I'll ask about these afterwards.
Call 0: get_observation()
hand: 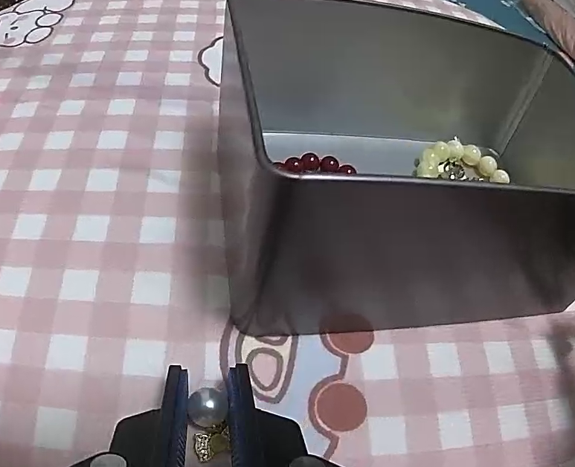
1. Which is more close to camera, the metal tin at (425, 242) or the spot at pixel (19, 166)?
metal tin at (425, 242)
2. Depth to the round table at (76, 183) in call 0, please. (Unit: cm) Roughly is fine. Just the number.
17
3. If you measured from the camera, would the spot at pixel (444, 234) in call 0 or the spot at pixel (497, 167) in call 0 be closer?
spot at pixel (444, 234) in call 0
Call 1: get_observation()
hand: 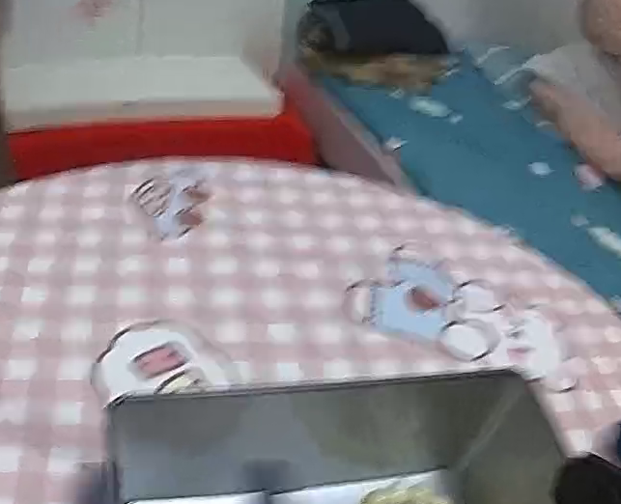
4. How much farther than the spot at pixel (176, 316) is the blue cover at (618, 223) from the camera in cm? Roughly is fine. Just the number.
86
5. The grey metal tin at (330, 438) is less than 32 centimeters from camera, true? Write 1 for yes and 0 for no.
1
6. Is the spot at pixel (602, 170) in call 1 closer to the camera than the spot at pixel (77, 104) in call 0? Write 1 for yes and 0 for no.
0
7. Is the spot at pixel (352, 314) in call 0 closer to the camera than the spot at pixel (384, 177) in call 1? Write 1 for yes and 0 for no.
1
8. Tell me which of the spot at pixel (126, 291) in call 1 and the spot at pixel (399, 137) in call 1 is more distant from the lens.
spot at pixel (399, 137) in call 1
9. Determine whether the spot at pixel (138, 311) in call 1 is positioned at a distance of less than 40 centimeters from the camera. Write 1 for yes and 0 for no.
1
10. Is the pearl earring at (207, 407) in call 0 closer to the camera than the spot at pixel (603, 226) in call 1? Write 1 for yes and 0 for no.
1
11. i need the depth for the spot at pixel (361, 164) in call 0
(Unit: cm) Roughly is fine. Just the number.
19
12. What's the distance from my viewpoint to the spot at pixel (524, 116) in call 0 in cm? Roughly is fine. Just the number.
20
